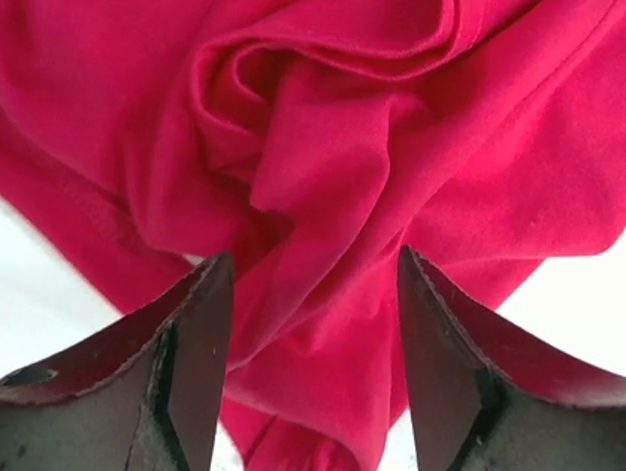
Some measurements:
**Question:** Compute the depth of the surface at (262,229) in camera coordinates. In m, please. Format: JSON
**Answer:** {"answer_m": 0.184}

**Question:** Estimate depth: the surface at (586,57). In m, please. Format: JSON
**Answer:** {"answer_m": 0.176}

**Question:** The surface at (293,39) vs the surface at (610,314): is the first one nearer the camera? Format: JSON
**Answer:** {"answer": true}

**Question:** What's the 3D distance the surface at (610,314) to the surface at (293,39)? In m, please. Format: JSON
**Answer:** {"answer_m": 0.167}

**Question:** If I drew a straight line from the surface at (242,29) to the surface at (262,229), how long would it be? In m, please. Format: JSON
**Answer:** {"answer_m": 0.061}

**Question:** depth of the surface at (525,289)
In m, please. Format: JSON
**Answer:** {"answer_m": 0.223}

